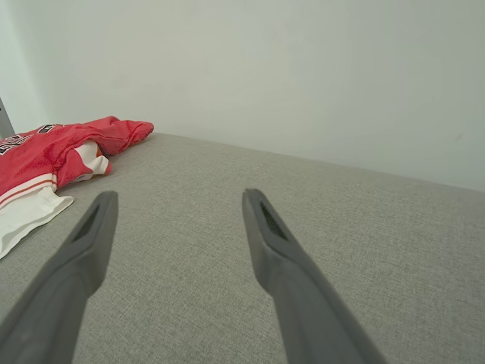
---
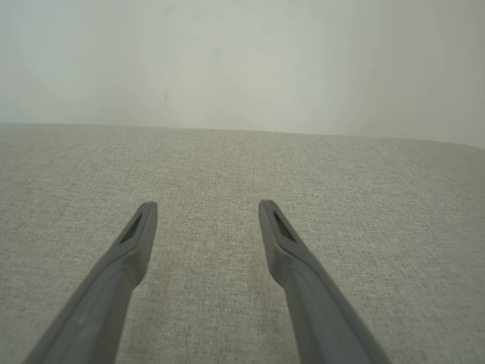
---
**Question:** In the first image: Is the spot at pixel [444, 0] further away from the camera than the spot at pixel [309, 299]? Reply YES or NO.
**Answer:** YES

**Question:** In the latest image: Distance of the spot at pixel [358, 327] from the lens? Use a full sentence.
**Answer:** The depth of the spot at pixel [358, 327] is 6.0 cm.

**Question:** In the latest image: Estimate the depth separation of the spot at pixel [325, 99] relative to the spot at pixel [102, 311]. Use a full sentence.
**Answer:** Relative to the spot at pixel [102, 311], the spot at pixel [325, 99] is further back by 41.3 cm.

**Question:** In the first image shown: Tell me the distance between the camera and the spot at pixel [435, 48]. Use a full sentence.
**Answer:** The estimated depth of the spot at pixel [435, 48] from the camera is 44.9 cm.

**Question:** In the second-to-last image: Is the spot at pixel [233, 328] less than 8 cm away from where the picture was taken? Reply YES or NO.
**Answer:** NO

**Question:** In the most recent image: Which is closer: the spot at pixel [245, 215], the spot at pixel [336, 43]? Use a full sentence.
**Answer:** Measured from the camera, the closer of the spot at pixel [245, 215] and the spot at pixel [336, 43] is the spot at pixel [245, 215].

